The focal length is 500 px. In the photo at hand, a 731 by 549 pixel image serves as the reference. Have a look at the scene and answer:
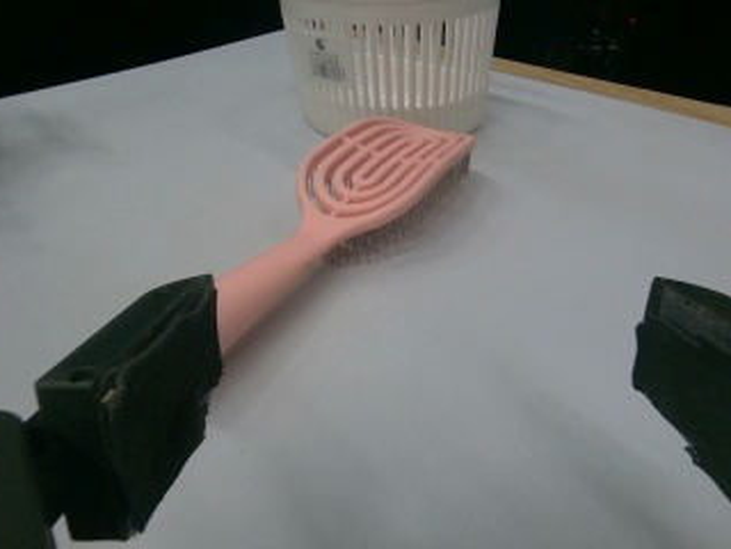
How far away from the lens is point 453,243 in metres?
0.257

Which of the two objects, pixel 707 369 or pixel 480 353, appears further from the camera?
pixel 480 353

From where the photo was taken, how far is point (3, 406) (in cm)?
19.3

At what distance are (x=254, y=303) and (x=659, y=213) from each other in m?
0.220

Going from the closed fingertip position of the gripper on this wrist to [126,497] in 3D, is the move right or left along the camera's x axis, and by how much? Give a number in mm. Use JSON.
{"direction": "left", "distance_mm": 42}

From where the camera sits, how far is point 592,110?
1.261 feet

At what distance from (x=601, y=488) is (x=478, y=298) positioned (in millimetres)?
93

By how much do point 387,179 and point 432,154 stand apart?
3.1cm

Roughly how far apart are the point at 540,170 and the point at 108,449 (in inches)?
11.92

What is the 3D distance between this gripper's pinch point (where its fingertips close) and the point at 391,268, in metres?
0.132

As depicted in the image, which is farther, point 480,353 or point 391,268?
point 391,268

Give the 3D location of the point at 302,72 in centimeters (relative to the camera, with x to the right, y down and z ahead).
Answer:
(-4.4, -14.2, 34.9)

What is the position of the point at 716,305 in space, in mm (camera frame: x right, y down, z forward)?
(53, 5, 73)

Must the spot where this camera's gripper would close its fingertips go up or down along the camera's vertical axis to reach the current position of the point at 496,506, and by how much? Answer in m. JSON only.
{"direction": "down", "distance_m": 0.064}

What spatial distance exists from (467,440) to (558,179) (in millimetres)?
197

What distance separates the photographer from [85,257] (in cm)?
26.9

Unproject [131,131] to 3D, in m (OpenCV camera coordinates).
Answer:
(-0.191, -0.117, 0.408)

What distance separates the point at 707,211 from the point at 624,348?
0.422 feet

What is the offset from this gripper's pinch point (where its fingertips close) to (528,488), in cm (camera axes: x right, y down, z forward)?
(4.0, 6.0, 4.0)

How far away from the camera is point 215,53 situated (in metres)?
0.582

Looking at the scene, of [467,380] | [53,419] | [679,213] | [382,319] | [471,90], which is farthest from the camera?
[471,90]

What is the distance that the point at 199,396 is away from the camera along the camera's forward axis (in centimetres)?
8.1

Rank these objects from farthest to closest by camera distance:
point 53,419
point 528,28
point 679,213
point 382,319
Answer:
point 528,28 > point 679,213 > point 382,319 > point 53,419

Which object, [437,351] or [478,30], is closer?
[437,351]

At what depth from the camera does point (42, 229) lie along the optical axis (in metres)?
0.295

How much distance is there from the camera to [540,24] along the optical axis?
1422 mm

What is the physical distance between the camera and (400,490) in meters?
0.155
